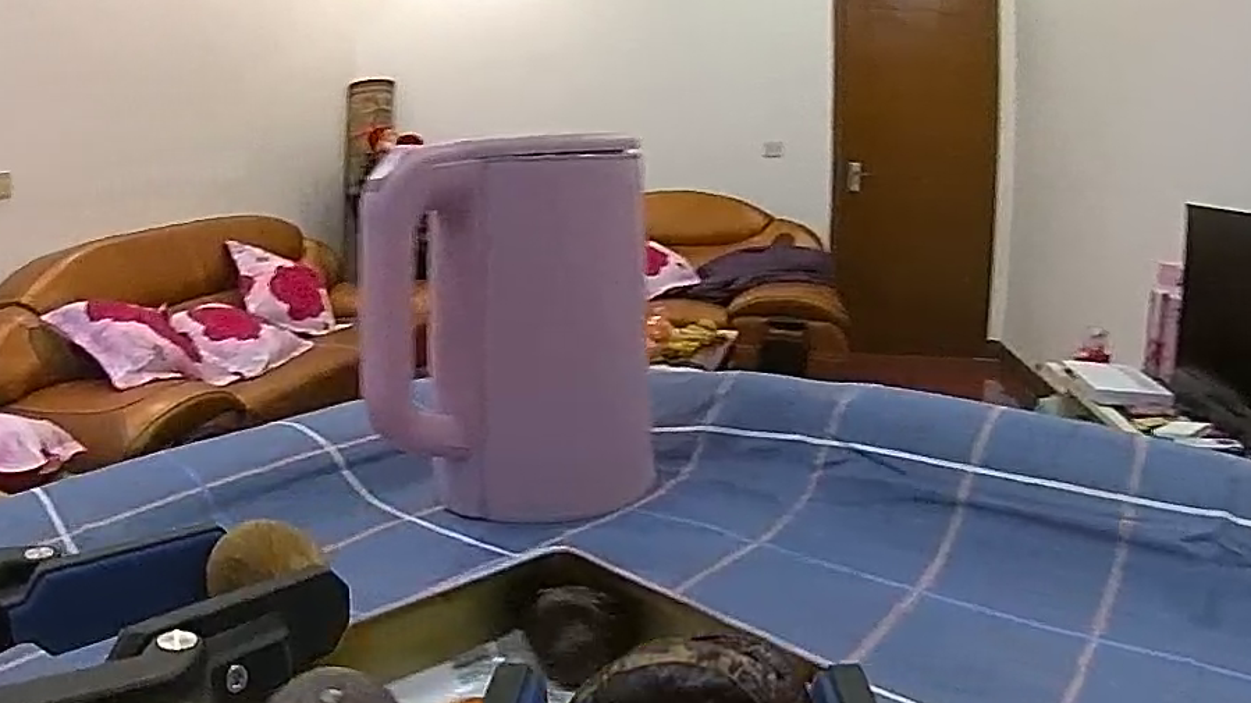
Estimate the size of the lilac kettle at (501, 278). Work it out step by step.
True size ≈ 20.9 cm
Endpoints: (495, 139), (512, 519)
Size in pixels = sqrt((512 - 495)^2 + (519 - 139)^2) = 380 px
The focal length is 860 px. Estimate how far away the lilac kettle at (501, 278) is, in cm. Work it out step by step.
Depth = focal length * true size / size in pixels = 860 * 20.9 / 380 = 47.3 cm
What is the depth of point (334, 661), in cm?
27.5
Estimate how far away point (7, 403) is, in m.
1.819
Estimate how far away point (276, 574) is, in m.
0.159
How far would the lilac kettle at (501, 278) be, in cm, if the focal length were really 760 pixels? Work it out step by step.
Depth = focal length * true size / size in pixels = 760 * 20.9 / 380 = 41.8 cm
